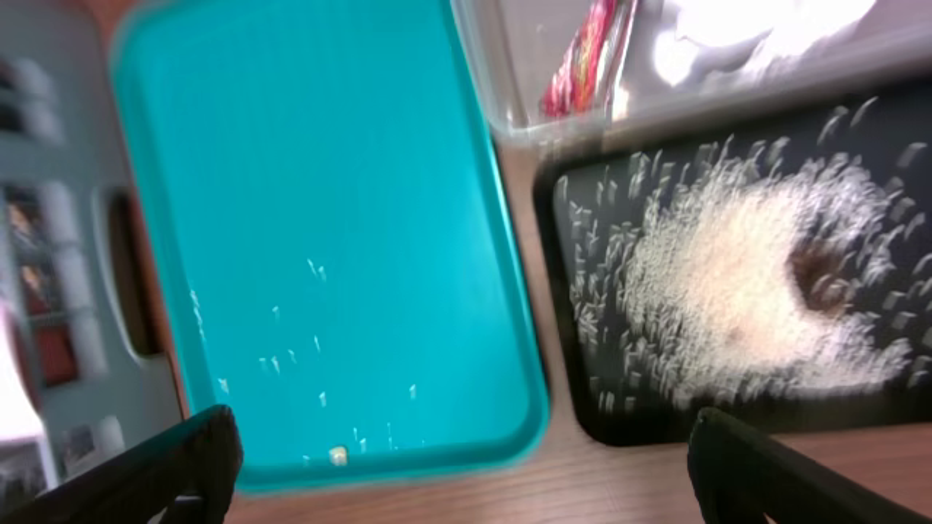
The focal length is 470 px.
How far does the hand have to reach forward to get level with the black tray seen at (894, 121)?
Roughly 8.1 inches.
Moving forward 5 inches along where it's aimed, does the hand stay short of the teal tray seen at (325, 208)? Return a boolean.
True
Looking at the image, how far left or right of the fingertips is the teal tray seen at (325, 208)?
Left 4.2 inches.
Relative to the TCP, is the black tray seen at (894, 121) off to the right? Return a boolean.
True
